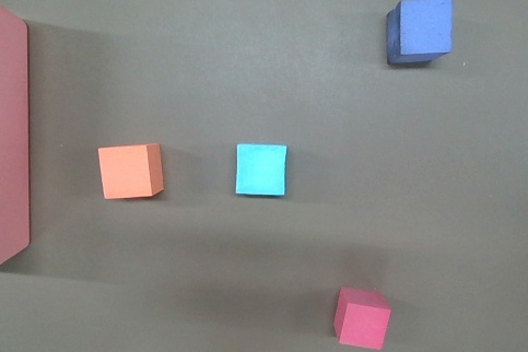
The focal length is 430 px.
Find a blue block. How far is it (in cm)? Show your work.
Pixel: (419, 24)
Opposite edges: (387, 30), (450, 30)
Apparent size = 450 - 387 = 63 px
Actual size: about 7.4 cm
Distance = focal length * actual size / apparent size = 430 * 7.4 / 63 = 50.5 cm
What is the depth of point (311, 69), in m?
0.55
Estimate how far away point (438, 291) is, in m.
0.61
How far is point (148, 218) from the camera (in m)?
0.59
